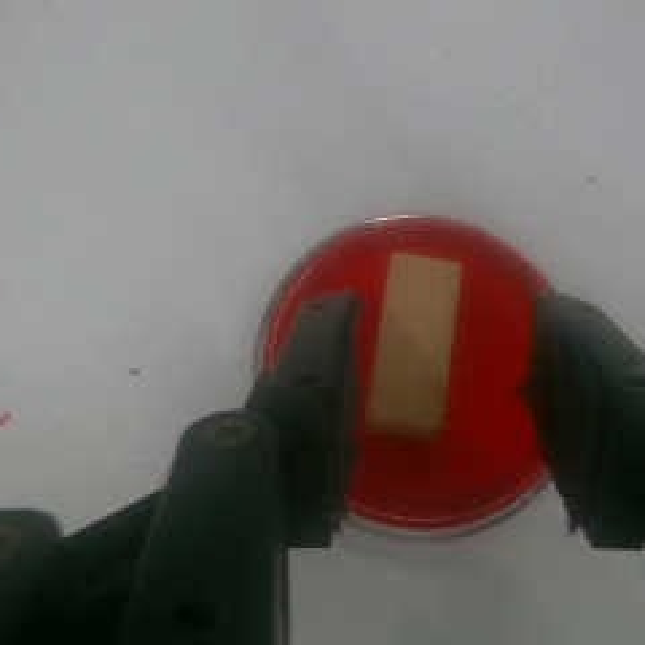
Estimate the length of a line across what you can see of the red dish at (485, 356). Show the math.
Actual size ≈ 7.5 cm
Edge pixels: (400, 216), (404, 527)
Size in pixels = √((404 - 400)² + (527 - 216)²) = 311 px
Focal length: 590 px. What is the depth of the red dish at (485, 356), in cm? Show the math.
Depth = focal length · actual size / size in pixels = 590 · 7.5 / 311 = 14.2 cm
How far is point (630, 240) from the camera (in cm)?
16.8
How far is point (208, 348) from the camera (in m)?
0.151
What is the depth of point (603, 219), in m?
0.169
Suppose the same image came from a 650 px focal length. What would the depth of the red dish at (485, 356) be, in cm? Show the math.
Depth = focal length · actual size / size in pixels = 650 · 7.5 / 311 = 15.7 cm
